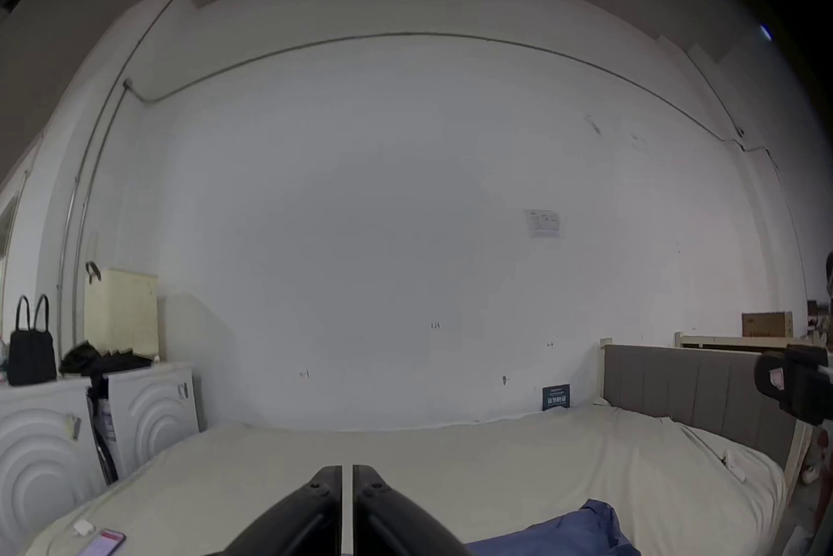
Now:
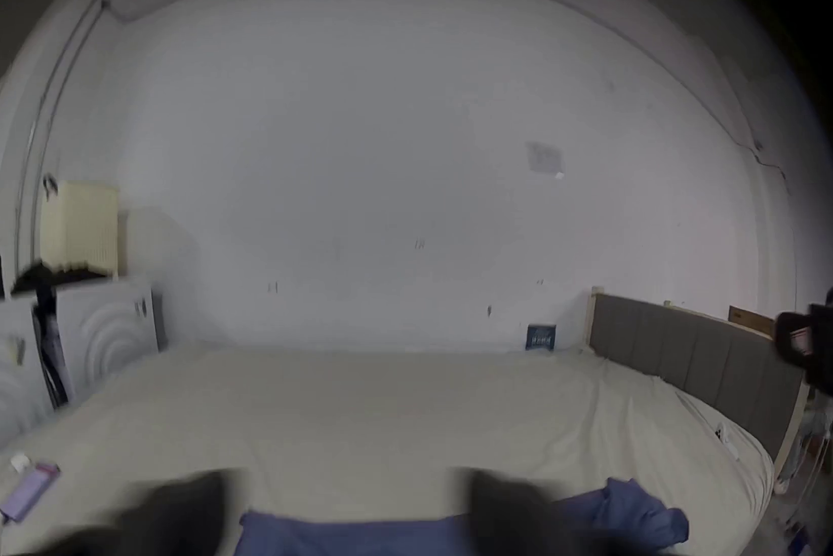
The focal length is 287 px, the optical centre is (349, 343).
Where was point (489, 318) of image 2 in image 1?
[504, 386]
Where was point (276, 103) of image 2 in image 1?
[295, 200]
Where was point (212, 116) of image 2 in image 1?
[239, 212]
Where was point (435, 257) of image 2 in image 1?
[450, 336]
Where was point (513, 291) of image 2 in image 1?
[525, 358]
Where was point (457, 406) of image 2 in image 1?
[471, 477]
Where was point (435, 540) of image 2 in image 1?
out of view
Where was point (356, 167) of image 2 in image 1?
[372, 258]
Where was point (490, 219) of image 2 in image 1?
[497, 293]
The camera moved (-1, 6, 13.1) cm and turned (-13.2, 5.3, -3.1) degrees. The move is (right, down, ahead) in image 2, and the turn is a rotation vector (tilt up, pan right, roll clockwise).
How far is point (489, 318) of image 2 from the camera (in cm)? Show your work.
In image 1: (504, 386)
Lens distortion: too large to triangulate
Estimated depth ≈ 122.9 cm
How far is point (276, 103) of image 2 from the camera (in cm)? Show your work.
In image 1: (295, 200)
Lens distortion: too large to triangulate
Estimated depth ≈ 102.7 cm
